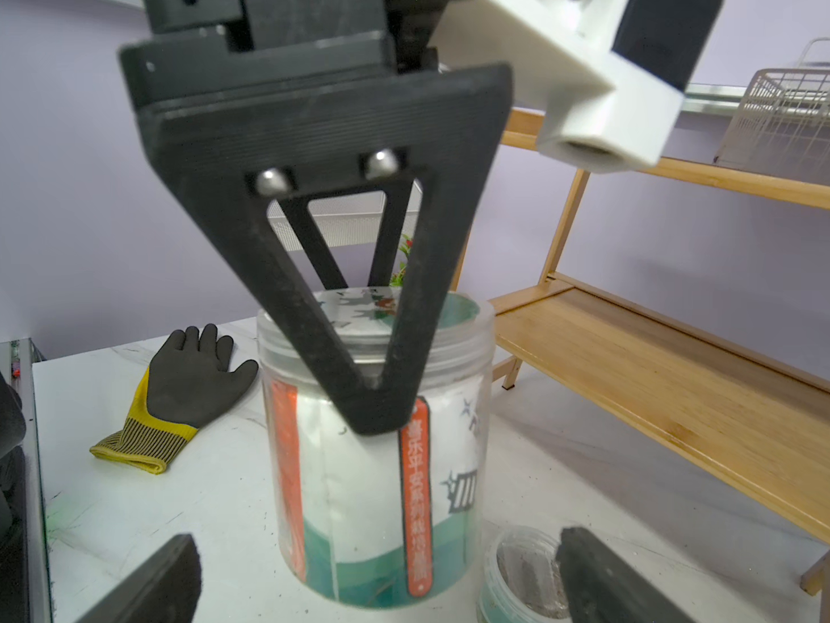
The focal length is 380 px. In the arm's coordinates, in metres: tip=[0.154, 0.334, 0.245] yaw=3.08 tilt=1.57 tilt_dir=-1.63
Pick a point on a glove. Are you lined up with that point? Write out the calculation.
Glove: pixel (188, 389)
Spot straight below the gripper: below the image
Error right in the image: about -0.204 m
Error up in the image: about 0.315 m
Image right, in the arm's axes = (cos(yaw), sin(yaw)) = (cos(3.08), sin(3.08)) = (-0.998, 0.062)
Image up, in the arm's axes = (-sin(yaw), cos(yaw)) = (-0.062, -0.998)
Move = error right * image right + error up * image up = -0.204 * (-0.998, 0.062) + 0.315 * (-0.062, -0.998) = (0.184, -0.327) m
New position = tip + move = (0.154, 0.334) + (0.184, -0.327) = (0.338, 0.007) m
Length of the move = sqrt(0.184^2 + (-0.327)^2) = 0.375 m
Lined up (within 0.02 m)? 0.375 >= 0.02, so no
